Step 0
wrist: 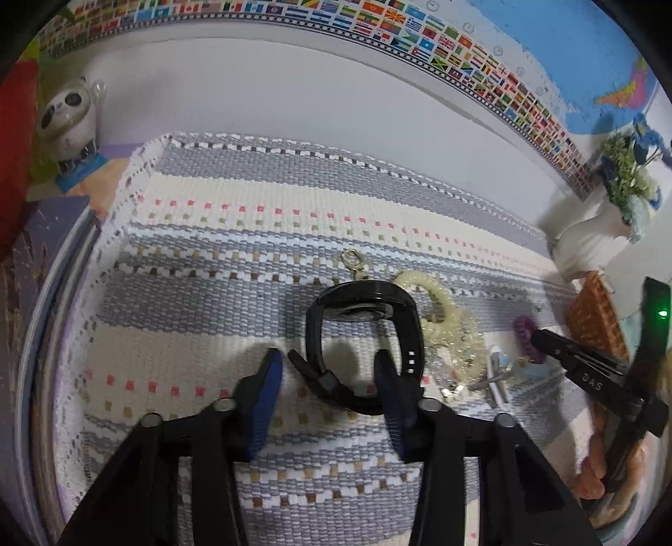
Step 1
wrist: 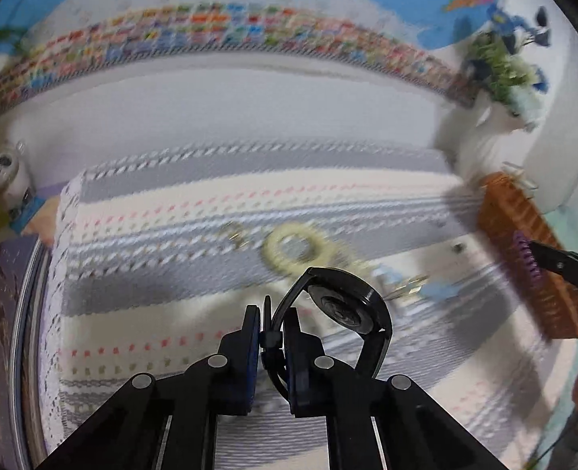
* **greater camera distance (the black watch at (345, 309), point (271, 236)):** point (271, 236)
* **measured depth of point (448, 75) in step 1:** 11 in
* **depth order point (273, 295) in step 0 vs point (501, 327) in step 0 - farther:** point (501, 327) in step 0
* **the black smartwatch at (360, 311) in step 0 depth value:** 5 in
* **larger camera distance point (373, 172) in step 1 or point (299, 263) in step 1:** point (373, 172) in step 1
